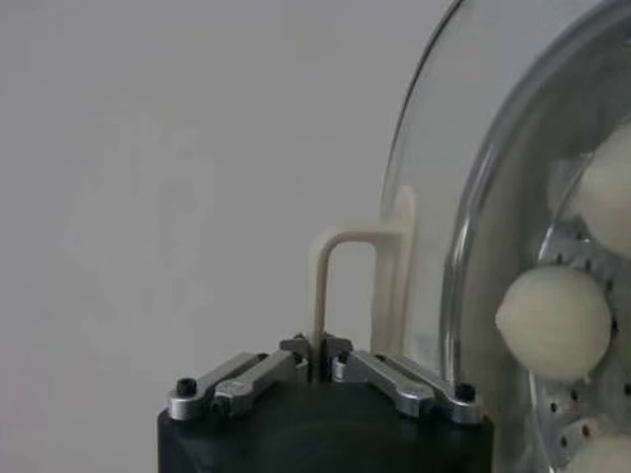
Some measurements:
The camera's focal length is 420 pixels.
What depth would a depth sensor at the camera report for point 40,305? Approximately 49.3 centimeters.
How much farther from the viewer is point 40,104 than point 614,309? Approximately 19.0 centimeters.
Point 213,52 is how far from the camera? Approximately 45.5 centimeters.
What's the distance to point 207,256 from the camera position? Approximately 49.0 centimeters.
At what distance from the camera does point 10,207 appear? Approximately 47.5 centimeters.
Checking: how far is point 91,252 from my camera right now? Approximately 48.5 centimeters.
